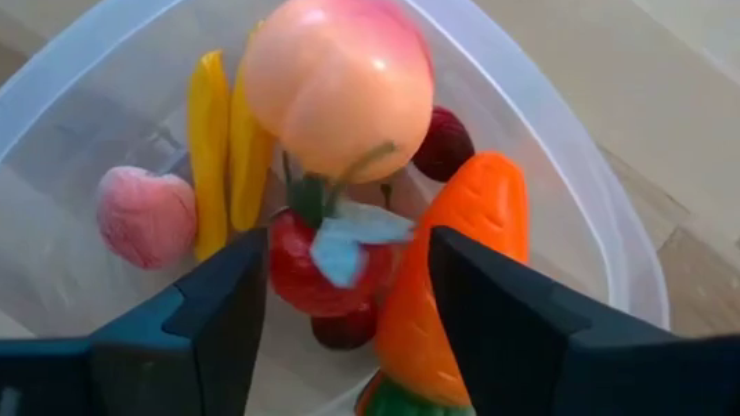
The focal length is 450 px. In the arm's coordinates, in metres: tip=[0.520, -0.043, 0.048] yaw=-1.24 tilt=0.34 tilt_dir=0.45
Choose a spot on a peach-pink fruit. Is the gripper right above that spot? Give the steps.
Peach-pink fruit: at (336, 76)
Going straight down, the gripper lands at: (345, 234)
Error right in the picture ~ -0.004 m
Error up in the picture ~ 0.041 m
Picture right, in the arm's axes = (cos(yaw), sin(yaw)) = (cos(-1.24), sin(-1.24)) = (0.325, -0.946)
Picture up, in the arm's axes = (-sin(yaw), cos(yaw)) = (0.946, 0.325)
Move = error right * picture right + error up * picture up = -0.004 * (0.325, -0.946) + 0.041 * (0.946, 0.325) = (0.037, 0.017) m
Goal = tip + move = (0.520, -0.043) + (0.037, 0.017) = (0.557, -0.026) m
Length of the move = sqrt(0.037**2 + 0.017**2) = 0.041 m
Lined up (within 0.02 m)? 0.041 >= 0.02, so no
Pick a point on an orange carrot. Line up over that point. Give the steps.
Orange carrot: at (418, 313)
Going straight down, the gripper lands at: (345, 234)
Error right in the picture ~ 0.019 m
Error up in the picture ~ -0.021 m
Picture right, in the arm's axes = (cos(yaw), sin(yaw)) = (cos(-1.24), sin(-1.24)) = (0.325, -0.946)
Picture up, in the arm's axes = (-sin(yaw), cos(yaw)) = (0.946, 0.325)
Move = error right * picture right + error up * picture up = 0.019 * (0.325, -0.946) + (-0.021) * (0.946, 0.325) = (-0.014, -0.025) m
Goal = tip + move = (0.520, -0.043) + (-0.014, -0.025) = (0.506, -0.068) m
Length of the move = sqrt((-0.014)**2 + (-0.025)**2) = 0.029 m
Lined up before the move (within 0.02 m)? 0.029 >= 0.02, so no
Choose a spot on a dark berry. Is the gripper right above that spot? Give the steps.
Dark berry: at (444, 144)
Going straight down, the gripper lands at: (345, 234)
Error right in the picture ~ 0.030 m
Error up in the picture ~ 0.026 m
Picture right, in the arm's axes = (cos(yaw), sin(yaw)) = (cos(-1.24), sin(-1.24)) = (0.325, -0.946)
Picture up, in the arm's axes = (-sin(yaw), cos(yaw)) = (0.946, 0.325)
Move = error right * picture right + error up * picture up = 0.030 * (0.325, -0.946) + 0.026 * (0.946, 0.325) = (0.034, -0.020) m
Goal = tip + move = (0.520, -0.043) + (0.034, -0.020) = (0.554, -0.063) m
Length of the move = sqrt(0.034**2 + (-0.020)**2) = 0.039 m
Lined up (within 0.02 m)? 0.039 >= 0.02, so no
